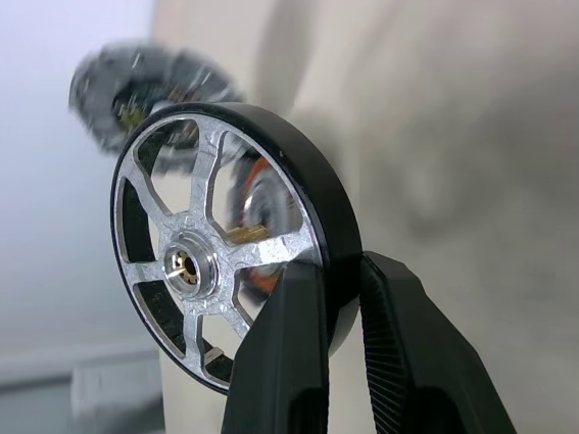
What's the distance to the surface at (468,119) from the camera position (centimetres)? 13.2 centimetres.
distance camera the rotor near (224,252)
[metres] 0.107 metres.
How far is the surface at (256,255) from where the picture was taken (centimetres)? 10.0 centimetres.
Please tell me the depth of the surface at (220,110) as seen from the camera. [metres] 0.099 metres.
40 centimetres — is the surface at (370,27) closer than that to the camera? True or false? True.
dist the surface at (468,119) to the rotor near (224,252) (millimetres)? 88 millimetres.
